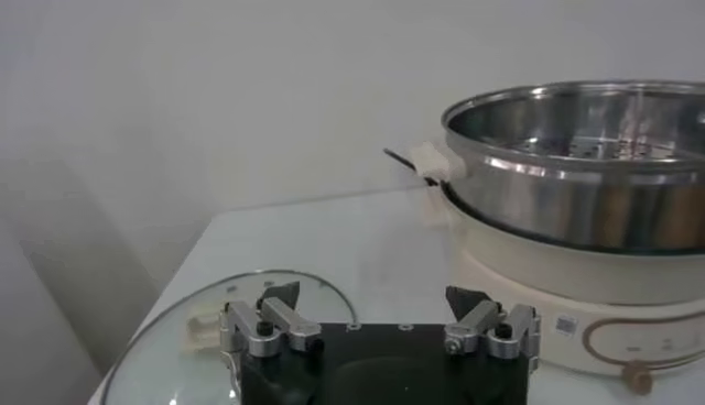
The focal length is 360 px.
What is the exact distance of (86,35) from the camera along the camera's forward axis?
23.68 inches

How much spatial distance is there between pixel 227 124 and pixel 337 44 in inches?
9.85

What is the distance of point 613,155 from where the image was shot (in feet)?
1.419

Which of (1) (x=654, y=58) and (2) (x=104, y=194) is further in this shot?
(2) (x=104, y=194)

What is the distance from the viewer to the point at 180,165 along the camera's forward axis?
0.709 m

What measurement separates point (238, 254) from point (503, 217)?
17.51 inches

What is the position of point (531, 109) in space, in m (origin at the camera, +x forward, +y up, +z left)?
(0.462, 0.121, -0.227)

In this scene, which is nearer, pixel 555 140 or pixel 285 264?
pixel 555 140

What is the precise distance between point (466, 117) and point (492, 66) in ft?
0.913

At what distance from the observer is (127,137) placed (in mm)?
680

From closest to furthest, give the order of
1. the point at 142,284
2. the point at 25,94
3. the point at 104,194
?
the point at 25,94
the point at 104,194
the point at 142,284

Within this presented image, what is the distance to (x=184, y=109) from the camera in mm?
663

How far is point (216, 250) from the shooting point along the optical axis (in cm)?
62.0

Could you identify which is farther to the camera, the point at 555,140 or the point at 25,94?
the point at 25,94

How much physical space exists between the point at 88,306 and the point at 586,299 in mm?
1014

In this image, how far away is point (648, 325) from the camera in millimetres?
280

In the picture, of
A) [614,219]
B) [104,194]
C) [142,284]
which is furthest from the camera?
[142,284]

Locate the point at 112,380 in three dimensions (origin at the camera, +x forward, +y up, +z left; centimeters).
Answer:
(39.8, -19.5, 26.8)

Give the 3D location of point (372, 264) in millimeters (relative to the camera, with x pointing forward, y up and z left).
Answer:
(539, -90, -27)

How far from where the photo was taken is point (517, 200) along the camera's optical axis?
0.280 m

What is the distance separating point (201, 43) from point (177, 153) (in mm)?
211

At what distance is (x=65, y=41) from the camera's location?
0.604 m

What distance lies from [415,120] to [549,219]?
0.451 meters
